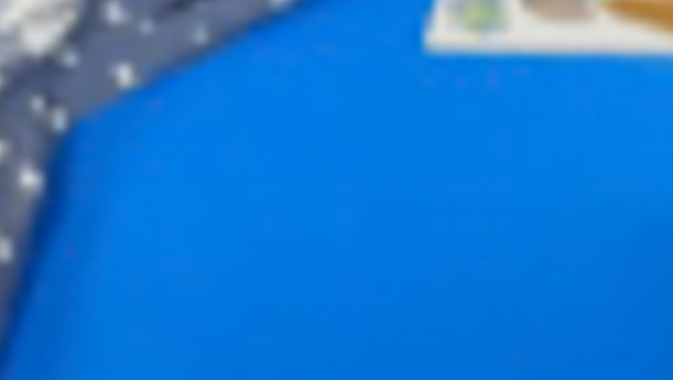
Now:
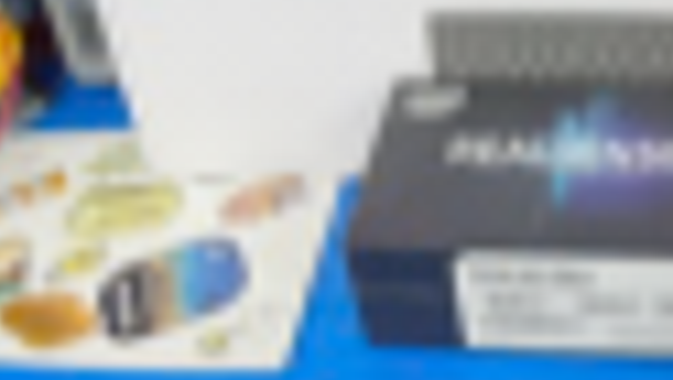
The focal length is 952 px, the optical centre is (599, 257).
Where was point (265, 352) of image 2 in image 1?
out of view
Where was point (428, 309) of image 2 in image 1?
out of view
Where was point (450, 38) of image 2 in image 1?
out of view
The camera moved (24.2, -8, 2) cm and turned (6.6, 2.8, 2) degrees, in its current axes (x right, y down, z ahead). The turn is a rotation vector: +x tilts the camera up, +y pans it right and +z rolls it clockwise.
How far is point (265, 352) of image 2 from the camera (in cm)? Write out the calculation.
In image 1: out of view, so can't triangulate
Depth by eye ~ 33.9 cm
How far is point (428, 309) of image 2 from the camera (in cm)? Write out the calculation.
In image 1: out of view, so can't triangulate
Depth by eye ~ 32.5 cm
